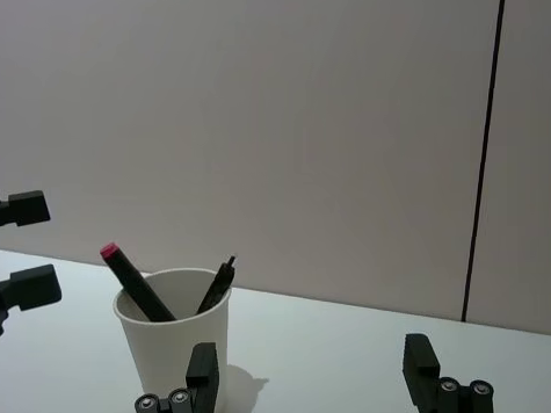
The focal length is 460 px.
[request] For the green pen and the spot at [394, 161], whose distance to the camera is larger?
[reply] I don't see any green pen in this image.
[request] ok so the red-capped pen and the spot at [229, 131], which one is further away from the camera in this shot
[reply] The spot at [229, 131] sits farther back.
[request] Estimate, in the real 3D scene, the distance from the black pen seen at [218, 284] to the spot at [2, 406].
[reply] Approximately 23.7 centimetres.
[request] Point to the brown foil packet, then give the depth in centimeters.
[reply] I'd need a view that shows the brown foil packet, and this one doesn't.
